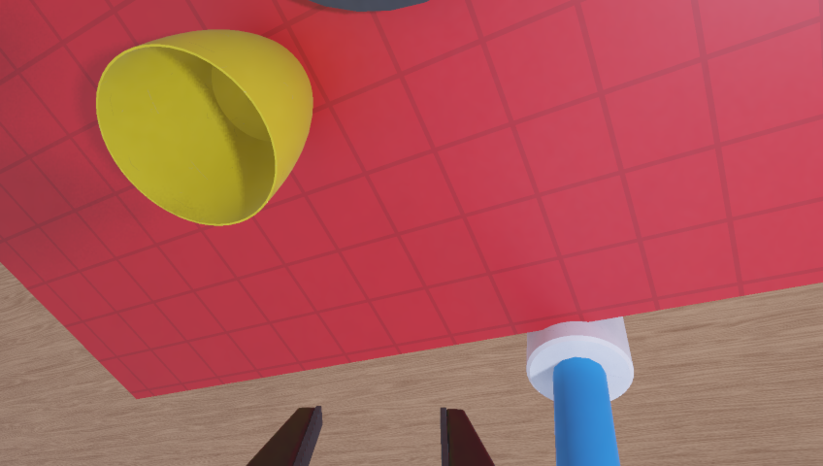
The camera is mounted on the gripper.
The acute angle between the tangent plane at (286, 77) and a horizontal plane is 81 deg.
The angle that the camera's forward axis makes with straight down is 36 deg.
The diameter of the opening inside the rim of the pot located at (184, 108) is 109 mm.
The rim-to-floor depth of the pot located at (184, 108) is 97 mm.
